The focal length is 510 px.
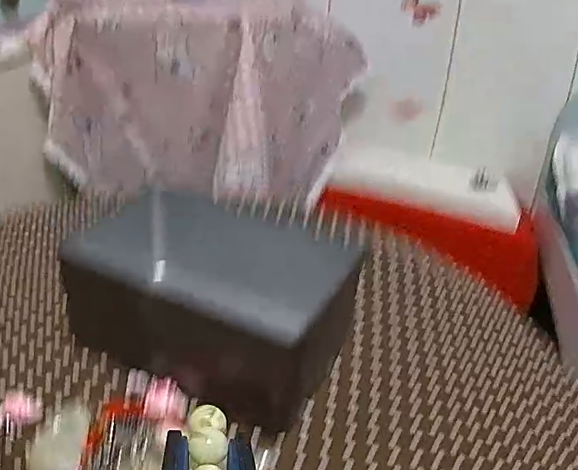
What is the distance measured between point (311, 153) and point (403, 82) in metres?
0.45

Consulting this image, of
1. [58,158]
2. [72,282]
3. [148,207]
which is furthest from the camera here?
[58,158]

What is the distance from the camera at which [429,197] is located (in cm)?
136.7

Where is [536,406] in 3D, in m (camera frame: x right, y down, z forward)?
(0.154, 0.095, 0.275)

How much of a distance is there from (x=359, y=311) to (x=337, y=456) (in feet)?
0.39

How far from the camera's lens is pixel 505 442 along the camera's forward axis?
24.9 centimetres

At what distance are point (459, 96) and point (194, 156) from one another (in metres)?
0.92

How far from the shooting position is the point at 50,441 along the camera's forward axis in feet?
0.67

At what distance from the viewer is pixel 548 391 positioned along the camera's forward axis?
28.7cm

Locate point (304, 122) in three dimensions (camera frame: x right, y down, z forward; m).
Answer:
(0.044, -0.285, 1.287)

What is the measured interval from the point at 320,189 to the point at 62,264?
1183 millimetres

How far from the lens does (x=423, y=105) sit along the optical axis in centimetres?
155.5

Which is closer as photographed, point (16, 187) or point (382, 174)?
point (16, 187)

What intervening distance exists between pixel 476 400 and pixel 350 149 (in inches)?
53.92

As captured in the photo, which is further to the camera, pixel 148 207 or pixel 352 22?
pixel 352 22

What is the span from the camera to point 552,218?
1.33m

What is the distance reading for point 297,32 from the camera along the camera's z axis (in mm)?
1166

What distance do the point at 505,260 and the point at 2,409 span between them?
1.33 metres

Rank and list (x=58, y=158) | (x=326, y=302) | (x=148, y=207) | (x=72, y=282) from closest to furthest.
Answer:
(x=326, y=302) → (x=72, y=282) → (x=148, y=207) → (x=58, y=158)

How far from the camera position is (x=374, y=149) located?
162.3cm

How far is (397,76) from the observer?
1.54 m

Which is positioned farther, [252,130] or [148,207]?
[252,130]

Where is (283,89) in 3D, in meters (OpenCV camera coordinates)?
(-0.005, -0.316, 1.096)
